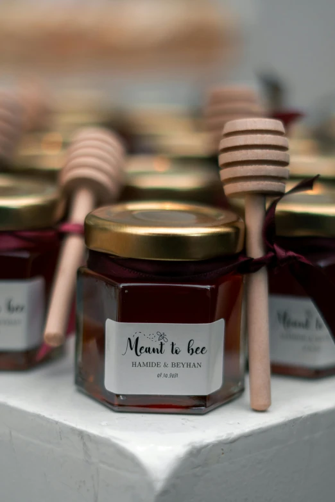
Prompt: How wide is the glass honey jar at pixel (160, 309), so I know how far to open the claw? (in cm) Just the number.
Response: 4.6

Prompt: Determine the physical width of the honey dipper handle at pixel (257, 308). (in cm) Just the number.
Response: 0.6

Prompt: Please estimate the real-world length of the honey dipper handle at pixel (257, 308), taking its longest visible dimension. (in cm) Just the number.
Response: 6.2

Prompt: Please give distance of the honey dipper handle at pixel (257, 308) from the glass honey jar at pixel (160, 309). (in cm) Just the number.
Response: 2.9

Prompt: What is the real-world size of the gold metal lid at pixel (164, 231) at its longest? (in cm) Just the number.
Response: 4.4

